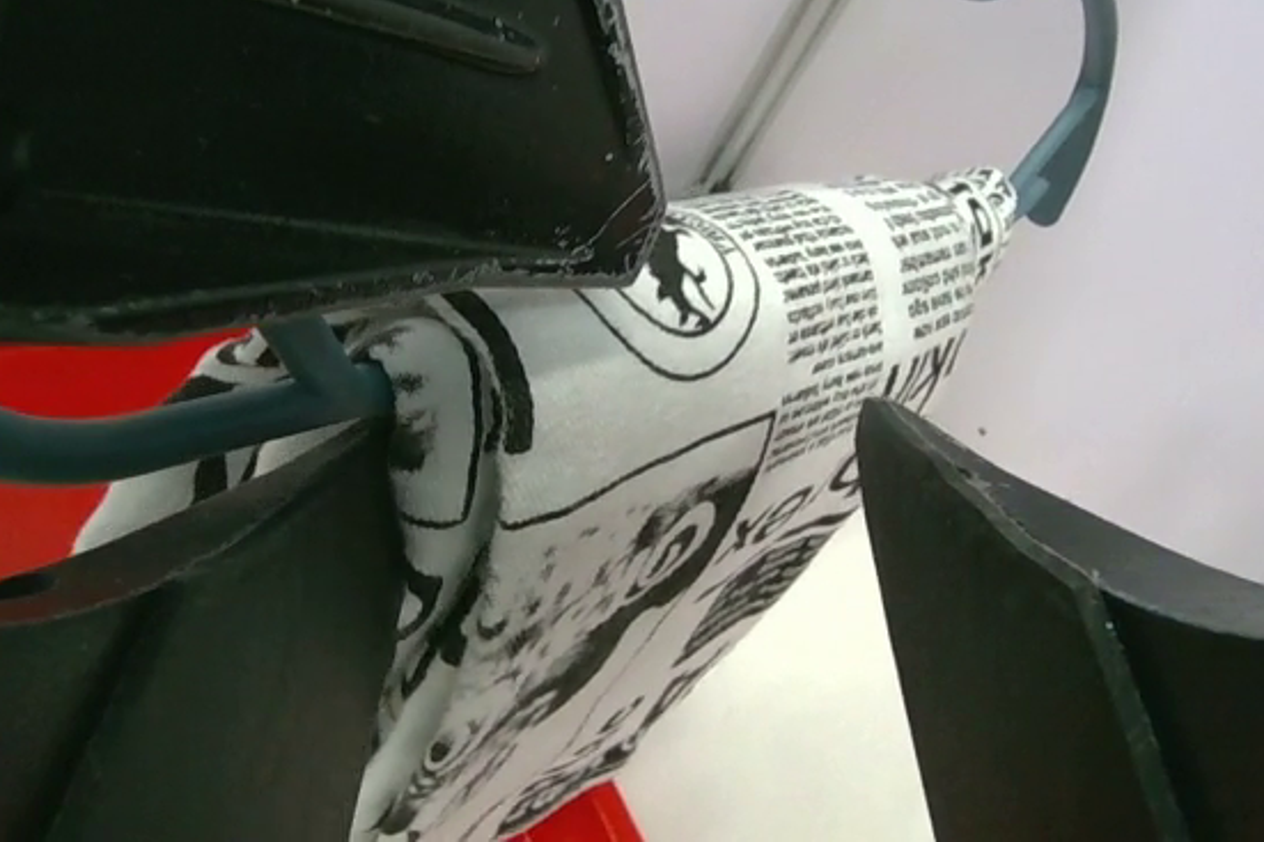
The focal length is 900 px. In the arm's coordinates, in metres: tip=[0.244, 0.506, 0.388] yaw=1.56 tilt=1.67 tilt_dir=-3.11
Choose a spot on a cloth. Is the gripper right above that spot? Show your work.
Cloth: pixel (620, 462)
Going straight down, the gripper lands at: (640, 421)
Gap right in the picture ~ -0.004 m
Gap up in the picture ~ -0.011 m
Picture right, in the arm's axes = (cos(yaw), sin(yaw)) = (cos(1.56), sin(1.56)) = (0.011, 1.000)
Picture up, in the arm's axes = (-sin(yaw), cos(yaw)) = (-1.000, 0.011)
Move = gap right * picture right + gap up * picture up = -0.004 * (0.011, 1.000) + (-0.011) * (-1.000, 0.011) = (0.011, -0.004) m
Target = tip + move = (0.244, 0.506) + (0.011, -0.004) = (0.255, 0.502) m
Length of the move = sqrt(0.011**2 + (-0.004)**2) = 0.012 m
Lined up (within 0.02 m)? 0.012 < 0.02, so yes
